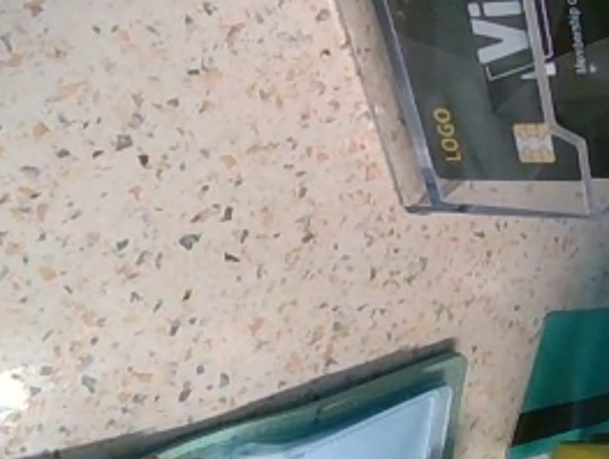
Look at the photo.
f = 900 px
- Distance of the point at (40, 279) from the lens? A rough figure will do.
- 17 cm.
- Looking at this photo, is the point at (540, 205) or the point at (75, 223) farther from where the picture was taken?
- The point at (540, 205).
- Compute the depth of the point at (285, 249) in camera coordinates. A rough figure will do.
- 21 cm.
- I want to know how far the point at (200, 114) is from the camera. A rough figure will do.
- 18 cm.
